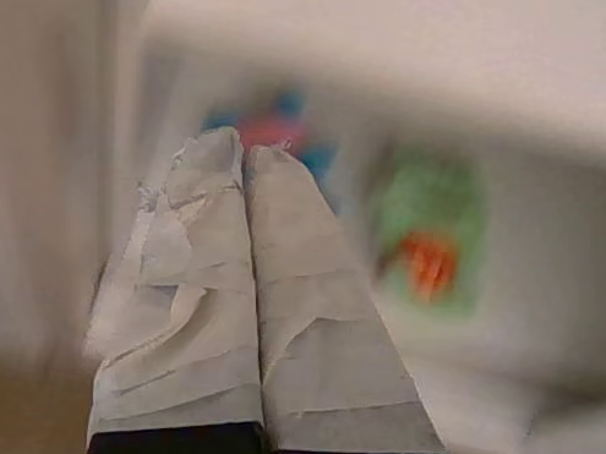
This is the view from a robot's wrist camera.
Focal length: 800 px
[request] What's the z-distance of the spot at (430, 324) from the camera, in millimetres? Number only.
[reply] 883
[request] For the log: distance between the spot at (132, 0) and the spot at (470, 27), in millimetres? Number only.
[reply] 202
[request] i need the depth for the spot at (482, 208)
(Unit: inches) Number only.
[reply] 35.9
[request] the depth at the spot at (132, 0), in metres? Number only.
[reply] 0.445
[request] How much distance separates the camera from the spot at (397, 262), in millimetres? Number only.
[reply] 874
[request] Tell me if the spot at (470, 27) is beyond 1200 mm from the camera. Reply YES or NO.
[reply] NO
